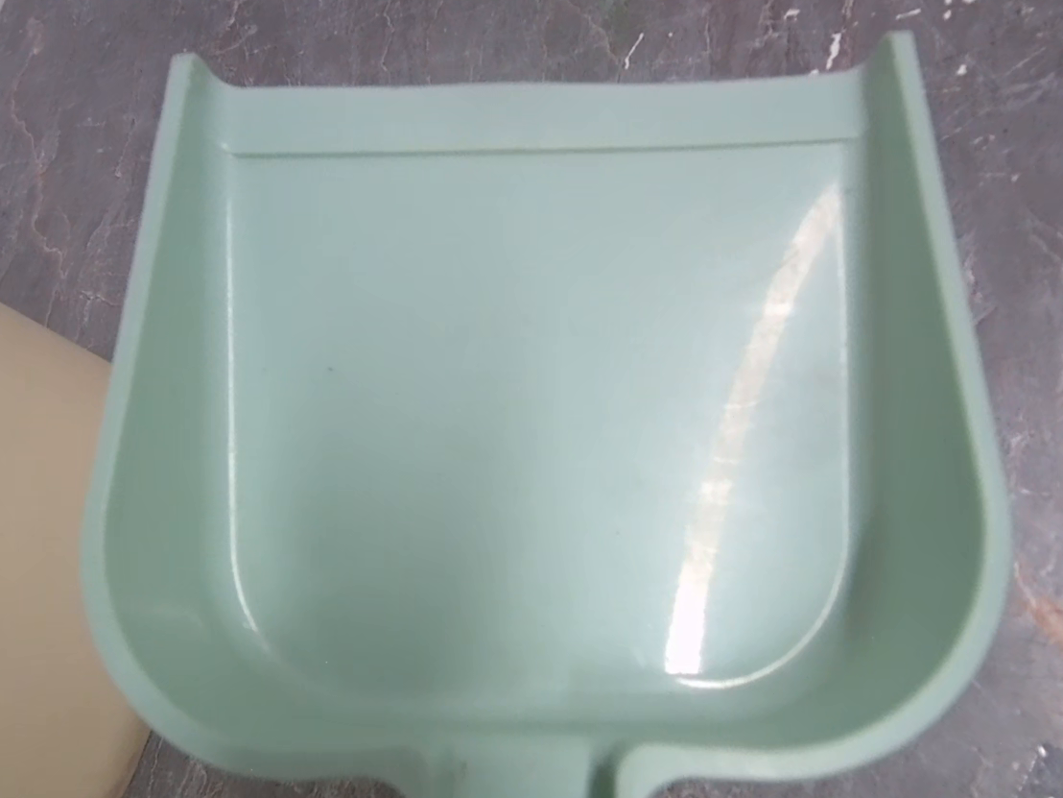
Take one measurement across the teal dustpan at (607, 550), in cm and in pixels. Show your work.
True size ≈ 13.5 cm
Edge pixels: (82, 567), (1009, 538)
Size in the image = √((1009 - 82)² + (567 - 538)²) = 927 px
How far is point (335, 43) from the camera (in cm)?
31.3
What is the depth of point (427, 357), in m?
0.130
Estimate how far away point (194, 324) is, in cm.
12.4
